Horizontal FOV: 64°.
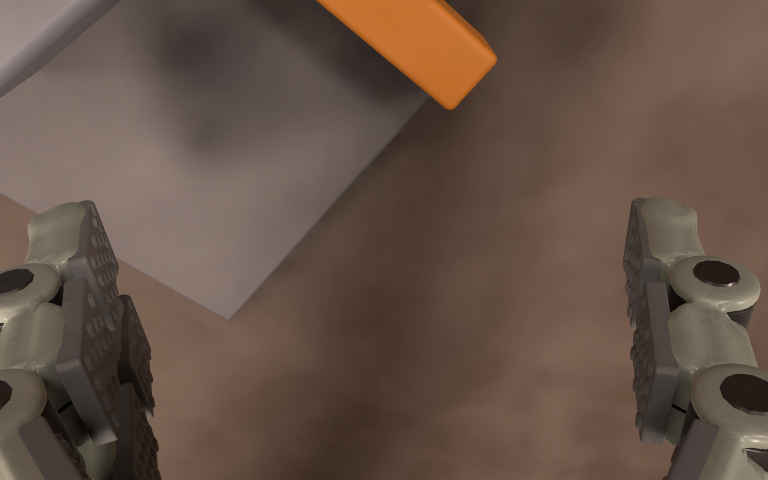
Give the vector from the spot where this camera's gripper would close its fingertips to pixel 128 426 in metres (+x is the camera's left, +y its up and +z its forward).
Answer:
(0.045, -0.030, -0.033)

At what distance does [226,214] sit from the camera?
0.215 metres

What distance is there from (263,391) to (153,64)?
0.153 m

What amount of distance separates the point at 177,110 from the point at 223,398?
0.141 meters

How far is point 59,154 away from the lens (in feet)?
0.657

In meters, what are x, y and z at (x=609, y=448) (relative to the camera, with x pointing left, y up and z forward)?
(-0.113, -0.105, 0.309)

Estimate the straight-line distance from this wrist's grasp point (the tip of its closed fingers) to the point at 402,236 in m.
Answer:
0.092

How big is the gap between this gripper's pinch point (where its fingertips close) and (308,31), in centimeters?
7.8

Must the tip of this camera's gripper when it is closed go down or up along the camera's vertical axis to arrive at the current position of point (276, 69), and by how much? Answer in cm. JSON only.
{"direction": "up", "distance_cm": 5.6}

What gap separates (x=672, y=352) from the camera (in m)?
0.099

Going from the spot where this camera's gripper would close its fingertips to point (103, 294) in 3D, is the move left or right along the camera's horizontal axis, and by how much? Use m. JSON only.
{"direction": "left", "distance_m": 0.053}

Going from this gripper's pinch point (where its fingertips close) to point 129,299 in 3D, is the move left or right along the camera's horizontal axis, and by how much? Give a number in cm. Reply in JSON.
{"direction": "left", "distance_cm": 5.9}

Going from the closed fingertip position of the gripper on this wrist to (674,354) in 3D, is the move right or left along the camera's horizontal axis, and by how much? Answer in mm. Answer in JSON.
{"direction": "right", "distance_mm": 49}

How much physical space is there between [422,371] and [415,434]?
1.64 inches

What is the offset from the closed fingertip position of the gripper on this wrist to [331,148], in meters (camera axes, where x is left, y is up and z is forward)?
(0.015, 0.034, 0.058)

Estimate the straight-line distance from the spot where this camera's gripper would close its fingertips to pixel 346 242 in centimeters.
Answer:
9.2

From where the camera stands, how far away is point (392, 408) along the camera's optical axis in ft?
0.942

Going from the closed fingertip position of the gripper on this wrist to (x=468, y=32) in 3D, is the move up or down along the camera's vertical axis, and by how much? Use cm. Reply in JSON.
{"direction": "up", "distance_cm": 5.9}

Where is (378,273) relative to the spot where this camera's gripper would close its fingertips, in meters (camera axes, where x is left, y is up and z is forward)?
(0.000, -0.010, 0.100)

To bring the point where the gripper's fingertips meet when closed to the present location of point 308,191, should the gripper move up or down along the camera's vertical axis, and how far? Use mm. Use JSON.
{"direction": "up", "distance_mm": 20}
